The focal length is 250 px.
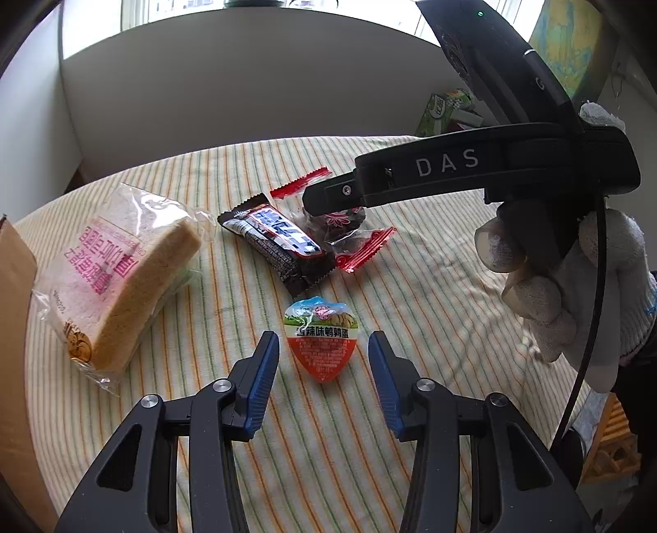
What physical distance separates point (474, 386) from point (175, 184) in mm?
288

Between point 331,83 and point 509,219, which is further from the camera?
point 331,83

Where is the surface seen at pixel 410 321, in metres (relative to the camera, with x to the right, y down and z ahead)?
(0.057, 0.033, 0.158)

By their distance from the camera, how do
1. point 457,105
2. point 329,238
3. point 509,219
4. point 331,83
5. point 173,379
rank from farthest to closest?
1. point 457,105
2. point 331,83
3. point 329,238
4. point 173,379
5. point 509,219

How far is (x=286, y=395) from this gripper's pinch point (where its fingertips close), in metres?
0.04

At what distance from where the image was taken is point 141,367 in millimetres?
110

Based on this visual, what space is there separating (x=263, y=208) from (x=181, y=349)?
4.22 inches

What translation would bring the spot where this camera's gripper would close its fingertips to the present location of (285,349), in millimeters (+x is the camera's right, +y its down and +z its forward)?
(-21, 8, 5)

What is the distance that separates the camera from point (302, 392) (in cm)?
12.2

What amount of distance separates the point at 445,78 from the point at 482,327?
880 mm

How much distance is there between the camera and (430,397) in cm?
6.5

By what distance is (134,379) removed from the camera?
0.10 m

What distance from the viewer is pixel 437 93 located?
2.128 ft

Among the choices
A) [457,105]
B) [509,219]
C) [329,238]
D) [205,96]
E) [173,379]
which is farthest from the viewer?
[457,105]

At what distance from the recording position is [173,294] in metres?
0.14

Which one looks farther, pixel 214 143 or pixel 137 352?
pixel 214 143

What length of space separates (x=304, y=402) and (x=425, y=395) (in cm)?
7.4

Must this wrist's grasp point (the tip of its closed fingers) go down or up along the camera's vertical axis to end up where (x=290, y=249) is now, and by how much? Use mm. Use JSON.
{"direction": "up", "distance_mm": 48}

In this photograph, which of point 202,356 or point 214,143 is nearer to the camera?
point 202,356

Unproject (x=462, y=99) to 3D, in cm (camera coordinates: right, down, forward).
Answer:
(46.0, -57.2, 59.5)

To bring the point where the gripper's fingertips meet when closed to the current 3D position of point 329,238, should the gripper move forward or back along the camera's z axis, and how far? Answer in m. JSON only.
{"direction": "forward", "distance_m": 0.037}

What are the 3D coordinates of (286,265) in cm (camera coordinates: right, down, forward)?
(-2.2, -0.4, 14.8)

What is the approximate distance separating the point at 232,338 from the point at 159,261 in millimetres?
60

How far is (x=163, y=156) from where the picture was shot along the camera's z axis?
20.97 inches

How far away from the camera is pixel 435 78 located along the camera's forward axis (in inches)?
23.28

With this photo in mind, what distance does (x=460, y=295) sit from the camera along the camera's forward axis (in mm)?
176

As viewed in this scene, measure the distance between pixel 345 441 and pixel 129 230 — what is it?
0.17 meters
